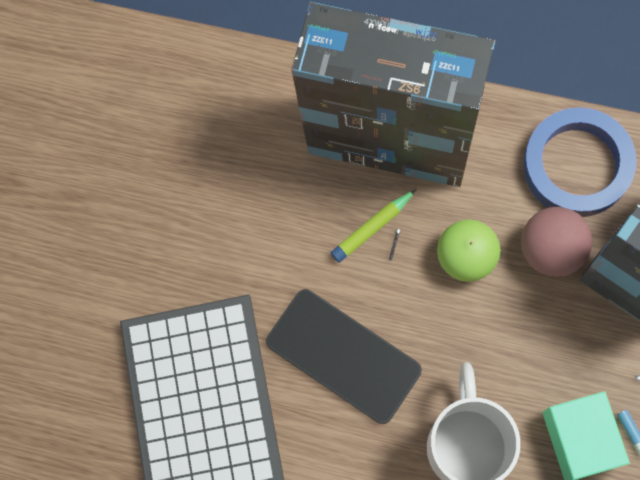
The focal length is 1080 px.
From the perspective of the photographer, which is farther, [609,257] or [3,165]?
[3,165]

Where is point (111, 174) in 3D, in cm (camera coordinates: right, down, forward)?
(-21.4, -6.7, 111.1)

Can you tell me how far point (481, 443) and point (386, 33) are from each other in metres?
0.396

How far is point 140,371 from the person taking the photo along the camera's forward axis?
1.042 meters

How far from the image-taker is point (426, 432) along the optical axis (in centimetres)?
102.9

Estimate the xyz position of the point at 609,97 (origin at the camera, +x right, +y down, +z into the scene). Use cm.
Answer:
(49.2, -24.2, 183.3)

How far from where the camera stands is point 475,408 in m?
0.995

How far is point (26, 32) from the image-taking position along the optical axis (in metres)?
1.155

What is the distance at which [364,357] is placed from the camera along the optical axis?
3.418 feet

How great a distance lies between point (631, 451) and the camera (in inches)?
39.94

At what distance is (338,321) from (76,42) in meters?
0.413

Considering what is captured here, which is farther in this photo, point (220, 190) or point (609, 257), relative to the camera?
point (220, 190)

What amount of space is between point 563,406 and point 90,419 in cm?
45.0

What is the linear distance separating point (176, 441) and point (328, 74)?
38.2cm

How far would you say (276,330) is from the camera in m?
1.053

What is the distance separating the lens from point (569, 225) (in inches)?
39.53
